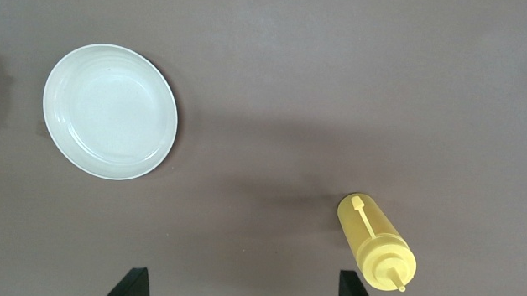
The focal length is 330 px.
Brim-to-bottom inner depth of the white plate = 0.017 m
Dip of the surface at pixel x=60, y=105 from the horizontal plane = 27 deg
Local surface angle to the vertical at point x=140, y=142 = 84 deg
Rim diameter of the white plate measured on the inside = 0.189 m
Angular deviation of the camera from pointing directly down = 13 deg
